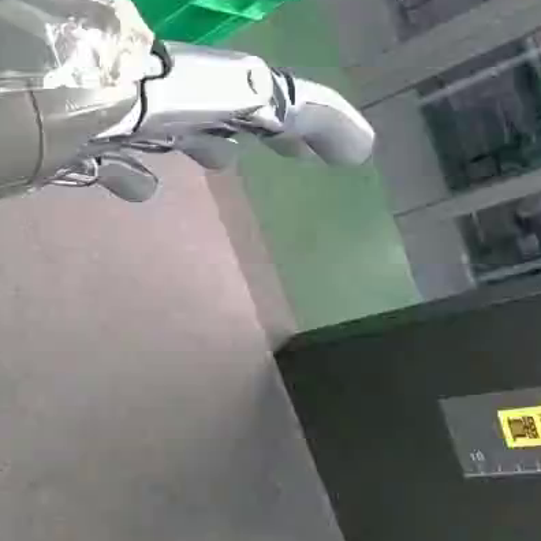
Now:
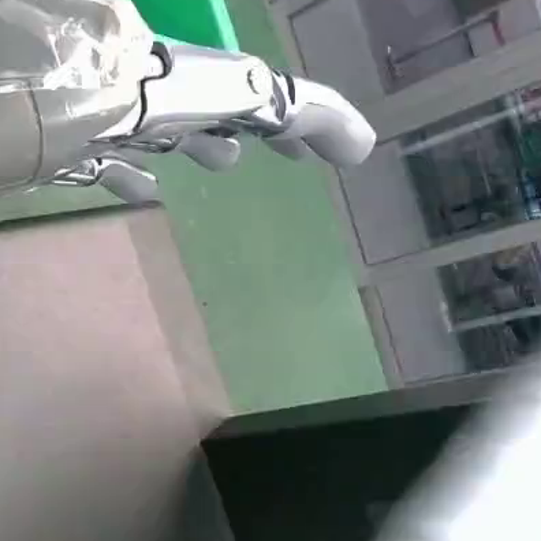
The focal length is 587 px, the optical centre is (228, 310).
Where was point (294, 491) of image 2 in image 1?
[367, 393]
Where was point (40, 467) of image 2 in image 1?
[142, 365]
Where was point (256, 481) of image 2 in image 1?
[328, 387]
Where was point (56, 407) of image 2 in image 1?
[150, 312]
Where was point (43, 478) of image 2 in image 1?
[145, 375]
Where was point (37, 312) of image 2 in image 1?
[128, 223]
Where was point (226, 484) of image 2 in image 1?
[298, 393]
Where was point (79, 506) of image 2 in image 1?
[177, 402]
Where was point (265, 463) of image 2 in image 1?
[338, 369]
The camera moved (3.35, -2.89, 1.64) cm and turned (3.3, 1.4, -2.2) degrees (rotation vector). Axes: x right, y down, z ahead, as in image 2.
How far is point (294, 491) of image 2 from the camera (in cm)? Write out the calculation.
In image 1: (367, 393)
Lens distortion: small
Corrected for the turn = (367, 393) rotated by (-3.3, -1.4, 2.2) degrees = (349, 432)
Parallax in y = 432 - 491 = -59 px
Pixels from centre = 432 - 310 = 122 px
Depth = (focal length * move down - pixels from centre * move ahead) / parallax = (587 * (-2.89) - 122 * 1.64) / (-59) = (-1696.43 - 200.08) / (-59) = -1896.51 / (-59) = 32.1 cm
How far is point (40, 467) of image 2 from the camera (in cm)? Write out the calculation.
In image 1: (142, 365)
Lens distortion: small
Corrected for the turn = (142, 365) rotated by (-3.3, -1.4, 2.2) degrees = (124, 396)
Parallax in x = 124 - 40 = 84 px
Pixels from centre = 124 - 228 = -104 px
Depth = (focal length * move right - pixels from centre * move ahead) / parallax = (587 * 3.35 - (-104) * 1.64) / 84 = (1966.45 - (-170.56)) / 84 = 2137.01 / 84 = 25.4 cm
